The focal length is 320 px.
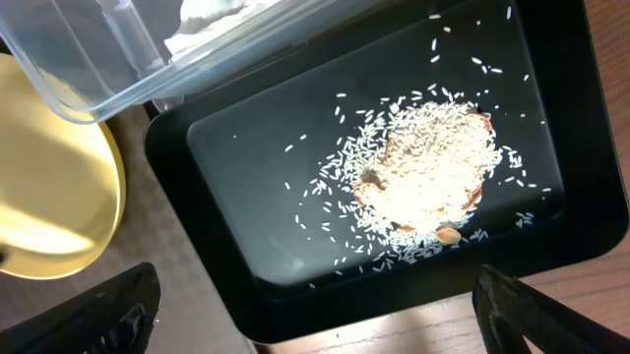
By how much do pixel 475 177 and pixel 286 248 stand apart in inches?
6.10

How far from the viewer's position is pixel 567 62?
0.191 m

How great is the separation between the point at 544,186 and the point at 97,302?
0.269m

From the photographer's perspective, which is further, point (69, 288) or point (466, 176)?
point (69, 288)

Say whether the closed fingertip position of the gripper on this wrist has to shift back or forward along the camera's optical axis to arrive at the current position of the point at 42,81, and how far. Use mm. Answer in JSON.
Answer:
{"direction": "forward", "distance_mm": 49}

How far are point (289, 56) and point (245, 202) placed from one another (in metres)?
0.117

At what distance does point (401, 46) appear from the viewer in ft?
0.710

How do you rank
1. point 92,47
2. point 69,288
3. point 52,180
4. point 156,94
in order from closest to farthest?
point 156,94 → point 92,47 → point 52,180 → point 69,288

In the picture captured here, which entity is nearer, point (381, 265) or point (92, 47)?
point (92, 47)

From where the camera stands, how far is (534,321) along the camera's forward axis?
0.070 m

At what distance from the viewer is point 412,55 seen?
8.54 inches

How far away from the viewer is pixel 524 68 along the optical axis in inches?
8.32

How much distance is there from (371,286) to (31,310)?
1.084ft

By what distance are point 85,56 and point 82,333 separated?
0.163 m

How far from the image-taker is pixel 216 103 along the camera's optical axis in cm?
23.5

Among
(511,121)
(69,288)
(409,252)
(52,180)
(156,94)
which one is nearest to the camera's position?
(156,94)

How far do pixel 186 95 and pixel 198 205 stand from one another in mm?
83

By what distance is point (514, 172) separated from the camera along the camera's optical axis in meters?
0.229

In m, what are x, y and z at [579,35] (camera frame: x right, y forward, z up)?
(0.152, 0.180, 0.080)

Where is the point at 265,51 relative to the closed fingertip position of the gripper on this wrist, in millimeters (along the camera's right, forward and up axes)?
(-29, 104, 112)

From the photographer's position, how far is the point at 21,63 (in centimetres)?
14.2

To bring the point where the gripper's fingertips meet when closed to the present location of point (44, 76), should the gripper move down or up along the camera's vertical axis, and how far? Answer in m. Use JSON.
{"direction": "up", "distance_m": 0.080}

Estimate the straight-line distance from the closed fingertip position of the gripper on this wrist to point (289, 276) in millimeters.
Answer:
185

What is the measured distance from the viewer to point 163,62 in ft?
0.776

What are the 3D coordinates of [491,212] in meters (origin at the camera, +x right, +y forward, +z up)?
(0.135, 0.238, -0.028)

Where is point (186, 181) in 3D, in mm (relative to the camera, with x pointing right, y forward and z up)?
(-96, 243, -4)

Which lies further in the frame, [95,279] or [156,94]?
[95,279]
